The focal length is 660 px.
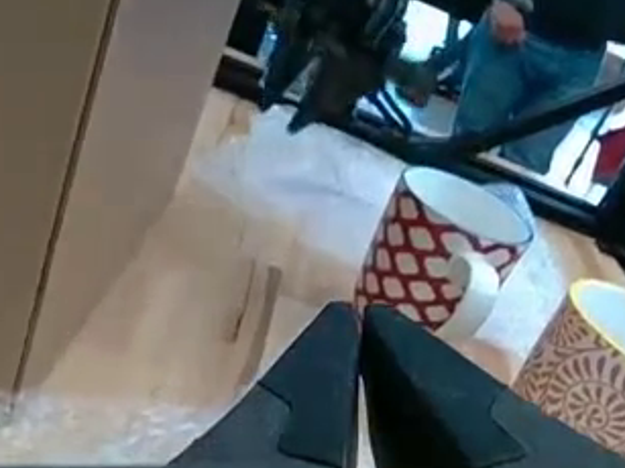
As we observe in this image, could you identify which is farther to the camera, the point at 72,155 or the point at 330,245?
the point at 330,245

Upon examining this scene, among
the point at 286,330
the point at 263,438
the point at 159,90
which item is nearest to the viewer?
the point at 263,438

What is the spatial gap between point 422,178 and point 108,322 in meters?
0.19

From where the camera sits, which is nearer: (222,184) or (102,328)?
(102,328)

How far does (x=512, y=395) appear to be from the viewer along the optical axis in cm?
7.0

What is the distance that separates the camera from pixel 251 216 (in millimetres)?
482

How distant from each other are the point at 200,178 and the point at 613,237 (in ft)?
1.70

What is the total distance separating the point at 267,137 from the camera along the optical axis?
63.7 cm

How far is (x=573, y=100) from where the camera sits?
2.351 ft

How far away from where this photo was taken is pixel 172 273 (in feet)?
1.26

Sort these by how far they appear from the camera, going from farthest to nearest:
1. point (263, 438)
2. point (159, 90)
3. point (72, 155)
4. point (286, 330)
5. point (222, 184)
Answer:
point (222, 184)
point (286, 330)
point (159, 90)
point (72, 155)
point (263, 438)

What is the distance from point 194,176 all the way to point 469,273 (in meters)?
0.24

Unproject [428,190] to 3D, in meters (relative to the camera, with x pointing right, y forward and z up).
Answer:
(0.066, 0.375, 0.025)

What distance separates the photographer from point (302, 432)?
64 mm

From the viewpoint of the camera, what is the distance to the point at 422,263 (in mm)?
359

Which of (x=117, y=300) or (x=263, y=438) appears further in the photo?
(x=117, y=300)

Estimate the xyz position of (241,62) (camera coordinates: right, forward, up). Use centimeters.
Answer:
(-7.6, 69.9, 18.3)

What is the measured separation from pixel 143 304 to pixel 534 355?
20.7cm

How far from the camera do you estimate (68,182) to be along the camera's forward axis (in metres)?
0.20

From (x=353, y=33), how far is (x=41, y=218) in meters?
0.34

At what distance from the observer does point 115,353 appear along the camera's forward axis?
31.4cm

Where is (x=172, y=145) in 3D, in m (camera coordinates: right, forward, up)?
(-0.075, 0.349, 0.047)

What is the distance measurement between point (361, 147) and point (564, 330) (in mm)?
419
